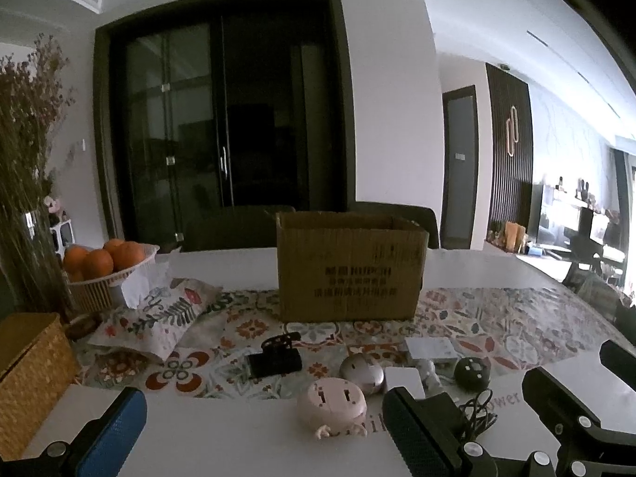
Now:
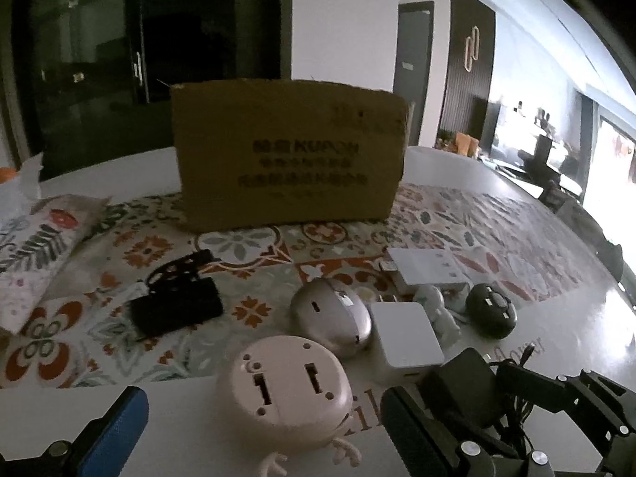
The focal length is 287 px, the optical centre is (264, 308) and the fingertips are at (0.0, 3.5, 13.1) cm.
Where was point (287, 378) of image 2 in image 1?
[334, 394]
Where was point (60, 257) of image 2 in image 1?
[191, 321]
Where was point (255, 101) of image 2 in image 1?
[327, 242]
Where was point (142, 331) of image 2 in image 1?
[253, 373]
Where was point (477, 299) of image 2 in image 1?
[460, 367]
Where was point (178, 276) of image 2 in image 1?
[280, 344]
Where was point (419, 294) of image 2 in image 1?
[418, 364]
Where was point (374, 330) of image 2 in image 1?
[385, 381]
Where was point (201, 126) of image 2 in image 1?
[295, 256]
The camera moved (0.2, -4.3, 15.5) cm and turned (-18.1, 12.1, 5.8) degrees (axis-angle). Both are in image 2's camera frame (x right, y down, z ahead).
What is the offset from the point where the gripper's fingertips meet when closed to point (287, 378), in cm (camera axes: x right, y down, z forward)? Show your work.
Same point in image 1: (334, 394)
Lens distortion: small
Without the rotation = (334, 394) rotated by (18.1, -12.1, -5.8) degrees = (273, 296)
Disparity in y = 296 - 378 = -82 px
Pixels from centre = 296 - 308 = -12 px
Depth = (focal length * move down - pixels from centre * move ahead) / disparity = (287 * (-4.3) - (-12) * 15.5) / (-82) = (-1234.1 - (-186)) / (-82) = -1048.1 / (-82) = 12.8 cm
Right of the camera = (x - centre x) * depth / focal length = (287 - 264) * 12.8 / 287 = 1.0 cm
Down from the camera = (y - centre y) * depth / focal length = (378 - 308) * 12.8 / 287 = 3.1 cm
From the fingertips = (right, down, depth) - fingertips = (1.0, 3.1, 12.8) - (0.0, 3.5, 13.1) = (1.0, -0.4, -0.3) cm
Between the fingers? yes
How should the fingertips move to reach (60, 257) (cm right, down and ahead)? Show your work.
Same point in image 1: (191, 321)
Lens distortion: too large to triangulate
Depth ≈ 23.3 cm
Right of the camera ≈ -20.7 cm
Down from the camera ≈ -5.2 cm
From the fingertips = (right, down, depth) - fingertips = (-20.7, -5.2, 23.3) - (0.0, 3.5, 13.1) = (-20.7, -8.7, 10.2) cm
Between the fingers? no
